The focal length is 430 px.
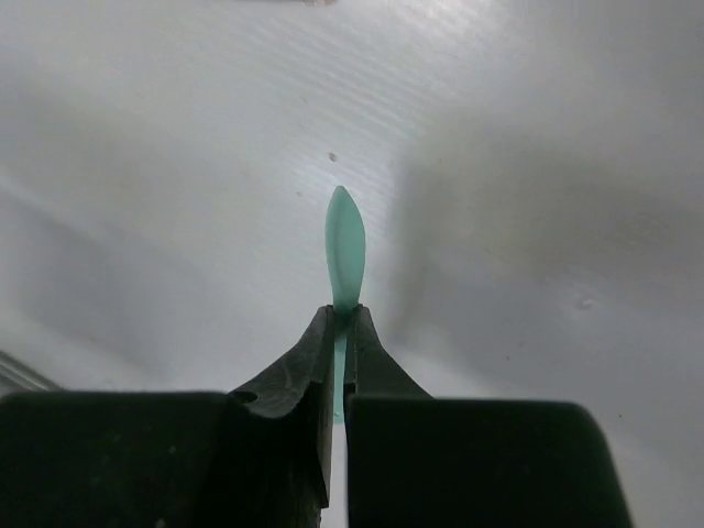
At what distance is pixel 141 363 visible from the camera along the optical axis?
0.268 meters

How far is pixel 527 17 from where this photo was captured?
12.0 cm

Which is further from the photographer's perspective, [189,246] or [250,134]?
[189,246]

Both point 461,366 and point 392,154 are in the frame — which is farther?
point 461,366

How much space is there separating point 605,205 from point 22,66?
236mm

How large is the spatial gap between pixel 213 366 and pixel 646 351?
0.211 meters

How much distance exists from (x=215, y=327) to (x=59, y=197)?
0.331ft

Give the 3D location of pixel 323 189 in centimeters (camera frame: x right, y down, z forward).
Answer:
(-1.5, -2.7, 16.7)

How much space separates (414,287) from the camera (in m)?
0.177

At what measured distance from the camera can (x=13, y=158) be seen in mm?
211

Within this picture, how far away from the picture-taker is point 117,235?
21.6 centimetres

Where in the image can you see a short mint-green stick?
(345, 244)

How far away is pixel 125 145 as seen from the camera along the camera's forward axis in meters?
0.186

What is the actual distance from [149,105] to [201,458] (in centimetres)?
17.7

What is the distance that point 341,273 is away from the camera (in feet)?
0.516

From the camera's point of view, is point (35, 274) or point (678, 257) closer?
point (678, 257)

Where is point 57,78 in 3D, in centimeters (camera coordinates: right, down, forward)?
(-12.8, -7.7, 17.9)

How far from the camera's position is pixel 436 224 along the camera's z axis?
0.525 feet
